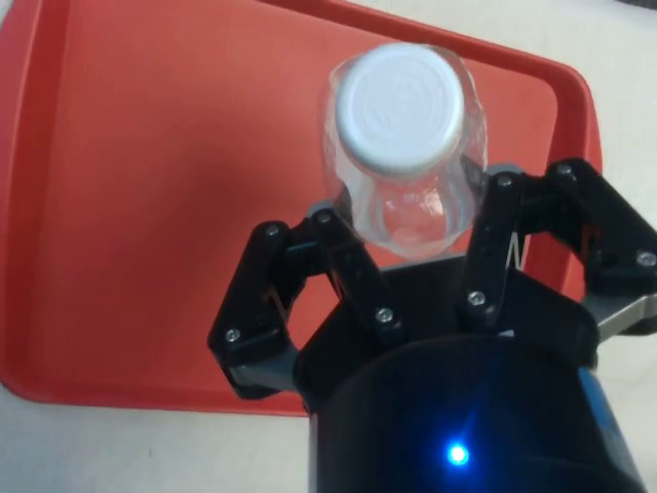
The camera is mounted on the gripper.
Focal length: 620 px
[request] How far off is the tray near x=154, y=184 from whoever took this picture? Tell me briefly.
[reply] The depth of the tray near x=154, y=184 is 37.5 centimeters.
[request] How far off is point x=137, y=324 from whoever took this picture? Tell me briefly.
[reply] The depth of point x=137, y=324 is 38.4 centimeters.
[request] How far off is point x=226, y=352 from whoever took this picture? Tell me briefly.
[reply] The depth of point x=226, y=352 is 15.7 centimeters.
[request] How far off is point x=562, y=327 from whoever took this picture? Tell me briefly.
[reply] The depth of point x=562, y=327 is 13.2 centimeters.
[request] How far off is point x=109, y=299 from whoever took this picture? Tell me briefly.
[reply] The depth of point x=109, y=299 is 37.7 centimeters.
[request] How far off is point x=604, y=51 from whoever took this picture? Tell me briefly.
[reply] The depth of point x=604, y=51 is 45.4 centimeters.
